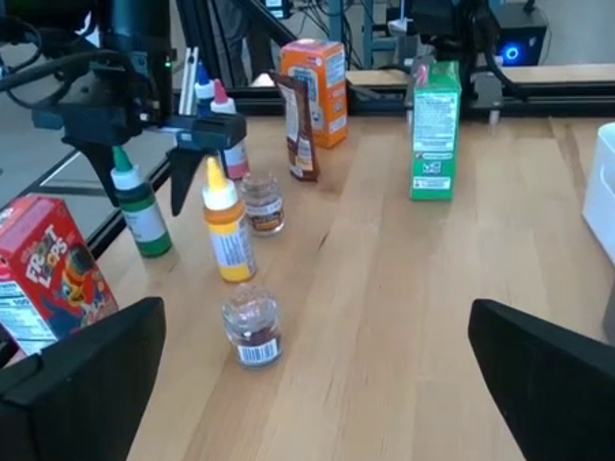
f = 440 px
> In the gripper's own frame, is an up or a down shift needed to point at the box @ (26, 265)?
Down.
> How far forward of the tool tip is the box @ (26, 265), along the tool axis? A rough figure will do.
Approx. 0.17m.
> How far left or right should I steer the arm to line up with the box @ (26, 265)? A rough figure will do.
Left 0.18m.
